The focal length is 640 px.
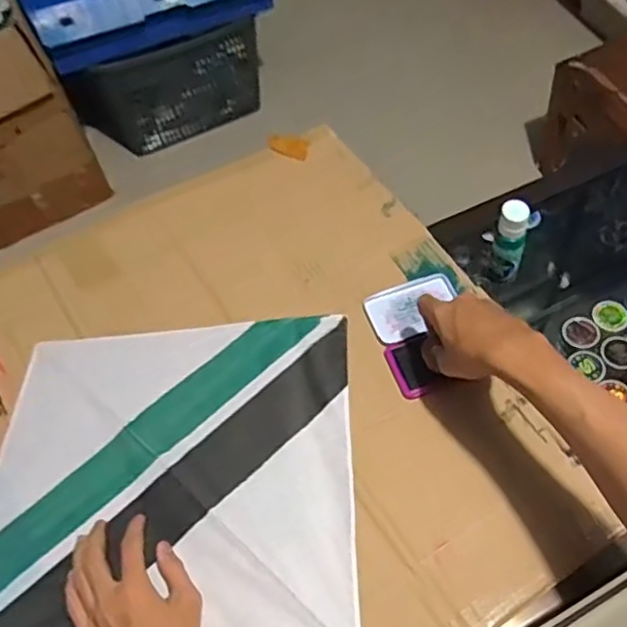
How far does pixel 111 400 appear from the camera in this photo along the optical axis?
65.9 cm

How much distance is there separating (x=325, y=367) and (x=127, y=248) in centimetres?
28.2

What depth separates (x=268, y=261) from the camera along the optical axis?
2.507 feet

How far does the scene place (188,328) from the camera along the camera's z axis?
71.6 cm

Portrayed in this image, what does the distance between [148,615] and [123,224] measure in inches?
18.56

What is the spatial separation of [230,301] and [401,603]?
376 millimetres

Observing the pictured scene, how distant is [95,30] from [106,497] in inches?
63.01

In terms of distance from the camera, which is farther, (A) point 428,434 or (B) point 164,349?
(B) point 164,349

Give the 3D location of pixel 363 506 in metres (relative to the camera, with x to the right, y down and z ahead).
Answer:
(0.047, 0.184, 0.579)

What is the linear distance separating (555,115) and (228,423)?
1634mm

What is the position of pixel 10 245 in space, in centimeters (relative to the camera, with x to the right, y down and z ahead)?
(-89.2, -17.6, 216.7)

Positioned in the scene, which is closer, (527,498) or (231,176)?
(527,498)

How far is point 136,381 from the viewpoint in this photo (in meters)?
0.667

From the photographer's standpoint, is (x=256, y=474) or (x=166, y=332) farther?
(x=166, y=332)

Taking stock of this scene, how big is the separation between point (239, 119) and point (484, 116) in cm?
86.3

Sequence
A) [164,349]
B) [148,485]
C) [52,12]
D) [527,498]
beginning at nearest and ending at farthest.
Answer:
[527,498] < [148,485] < [164,349] < [52,12]

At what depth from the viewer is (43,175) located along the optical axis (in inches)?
78.49

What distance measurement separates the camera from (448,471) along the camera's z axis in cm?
57.9

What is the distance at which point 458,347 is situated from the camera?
1.755 feet

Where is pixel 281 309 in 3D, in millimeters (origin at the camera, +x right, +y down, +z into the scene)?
(-30, 2, 718)

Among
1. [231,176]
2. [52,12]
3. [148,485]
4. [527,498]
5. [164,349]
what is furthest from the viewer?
[52,12]

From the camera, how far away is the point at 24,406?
0.663 meters

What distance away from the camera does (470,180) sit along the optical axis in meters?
2.167
